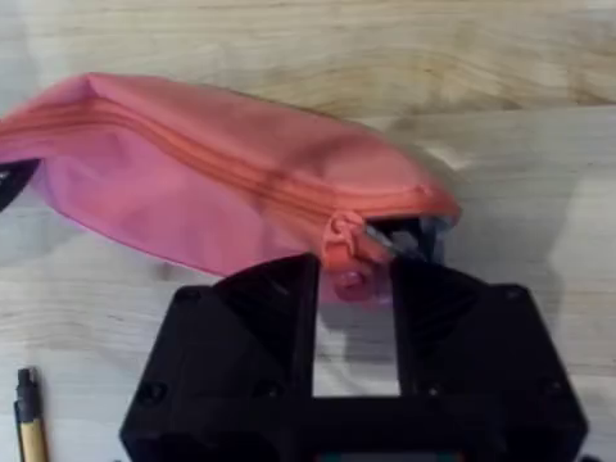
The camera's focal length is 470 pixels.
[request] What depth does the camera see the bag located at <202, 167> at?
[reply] Approximately 8.2 inches
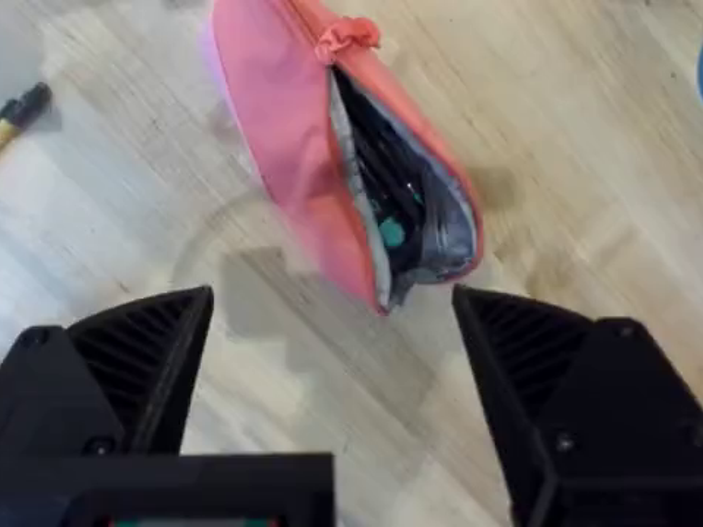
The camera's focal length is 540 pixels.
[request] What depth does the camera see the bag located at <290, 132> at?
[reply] Approximately 12.1 inches
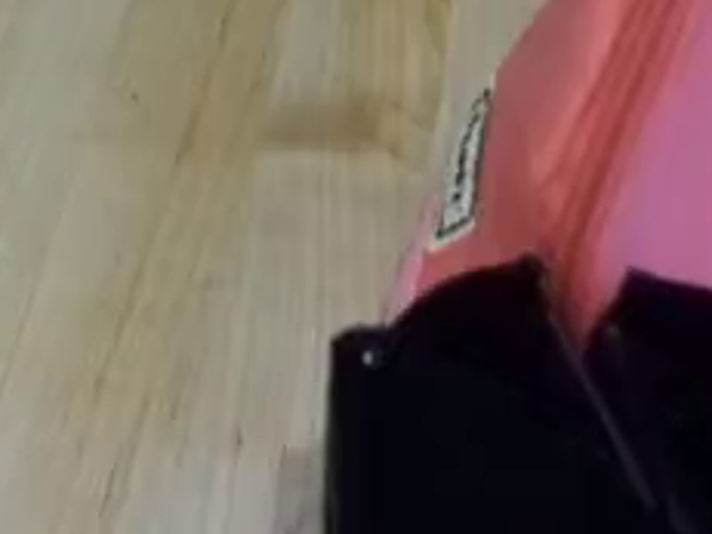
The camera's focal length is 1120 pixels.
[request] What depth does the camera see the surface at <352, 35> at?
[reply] Approximately 12.3 inches
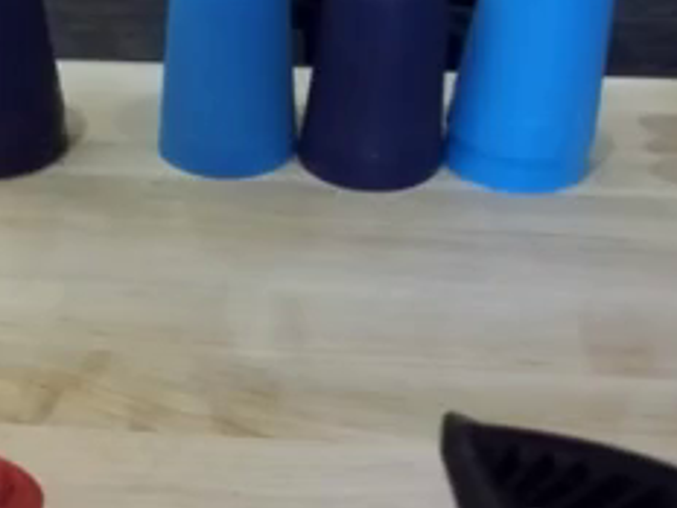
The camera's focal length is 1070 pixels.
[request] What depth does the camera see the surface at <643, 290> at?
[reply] Approximately 19.5 inches
